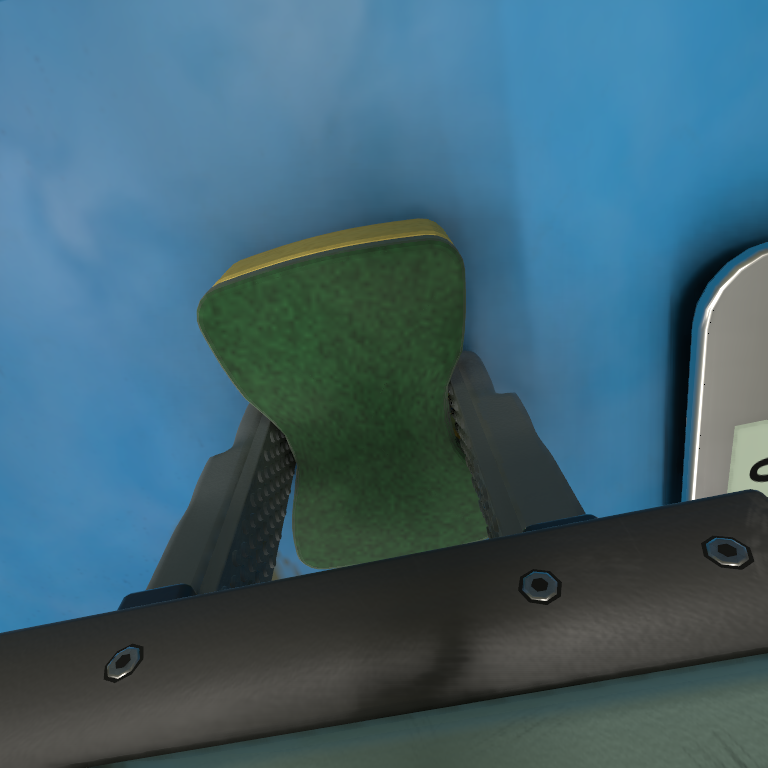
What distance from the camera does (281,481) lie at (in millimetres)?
132

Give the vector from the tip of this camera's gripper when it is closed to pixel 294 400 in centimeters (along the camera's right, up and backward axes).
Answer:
(-1.8, 0.1, 2.5)

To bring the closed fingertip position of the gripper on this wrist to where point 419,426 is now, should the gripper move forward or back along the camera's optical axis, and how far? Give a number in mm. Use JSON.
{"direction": "back", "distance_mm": 20}

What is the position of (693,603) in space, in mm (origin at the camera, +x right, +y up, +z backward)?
(32, -22, -51)

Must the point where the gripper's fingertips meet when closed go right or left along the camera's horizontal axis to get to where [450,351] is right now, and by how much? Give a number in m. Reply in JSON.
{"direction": "right", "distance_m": 0.021}

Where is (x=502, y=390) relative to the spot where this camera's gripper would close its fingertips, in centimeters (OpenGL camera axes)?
(4.4, 0.3, -1.3)

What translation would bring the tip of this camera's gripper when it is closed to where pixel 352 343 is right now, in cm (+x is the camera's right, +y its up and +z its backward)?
(-0.3, 1.5, 3.2)

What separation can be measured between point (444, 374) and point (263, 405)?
47 millimetres

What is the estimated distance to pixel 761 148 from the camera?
0.133 m

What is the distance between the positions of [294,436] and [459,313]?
0.054m

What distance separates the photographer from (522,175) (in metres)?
0.135

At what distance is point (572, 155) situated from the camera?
0.133 metres

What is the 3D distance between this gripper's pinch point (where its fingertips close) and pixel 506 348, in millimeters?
47

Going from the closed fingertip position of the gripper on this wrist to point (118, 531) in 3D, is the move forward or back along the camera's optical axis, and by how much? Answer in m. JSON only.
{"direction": "forward", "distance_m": 0.036}

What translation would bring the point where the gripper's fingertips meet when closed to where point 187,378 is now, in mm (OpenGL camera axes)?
(-59, 7, -7)

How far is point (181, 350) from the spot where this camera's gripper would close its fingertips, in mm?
61

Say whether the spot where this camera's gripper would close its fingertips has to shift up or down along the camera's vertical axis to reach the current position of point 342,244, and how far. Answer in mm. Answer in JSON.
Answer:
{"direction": "up", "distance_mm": 39}

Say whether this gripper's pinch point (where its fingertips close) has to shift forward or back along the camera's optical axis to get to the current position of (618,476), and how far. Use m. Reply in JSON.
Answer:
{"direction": "forward", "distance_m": 0.031}

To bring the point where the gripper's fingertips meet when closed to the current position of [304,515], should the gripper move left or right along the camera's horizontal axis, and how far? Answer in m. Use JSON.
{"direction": "left", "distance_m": 0.019}

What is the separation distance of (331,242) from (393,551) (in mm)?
94
